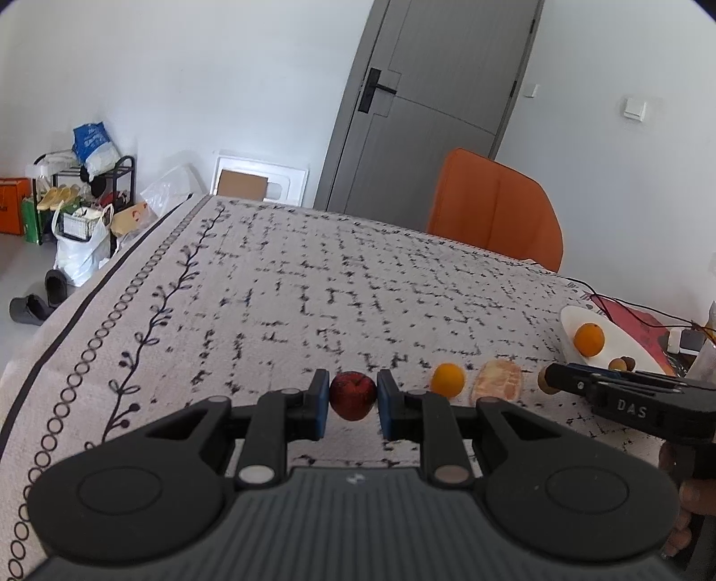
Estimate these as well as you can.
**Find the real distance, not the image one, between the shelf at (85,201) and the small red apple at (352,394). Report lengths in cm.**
171.4cm

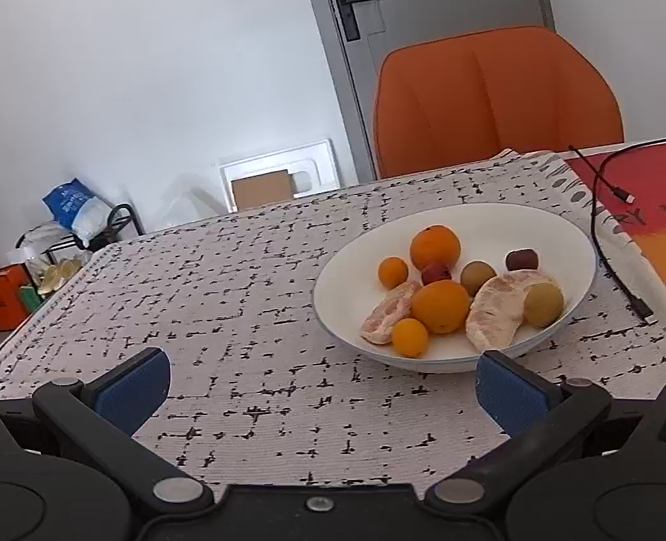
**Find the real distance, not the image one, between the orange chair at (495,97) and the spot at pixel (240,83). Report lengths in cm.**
119.3cm

